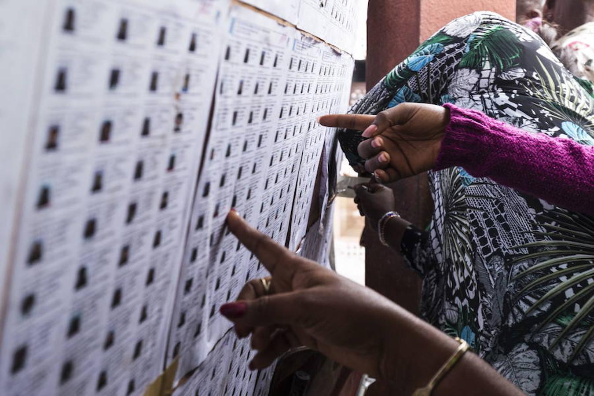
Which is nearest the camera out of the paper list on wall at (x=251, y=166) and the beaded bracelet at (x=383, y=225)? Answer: The paper list on wall.
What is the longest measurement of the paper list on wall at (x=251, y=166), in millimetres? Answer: ~344 mm.
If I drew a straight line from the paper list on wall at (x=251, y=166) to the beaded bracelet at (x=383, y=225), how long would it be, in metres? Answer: ~0.650 m.
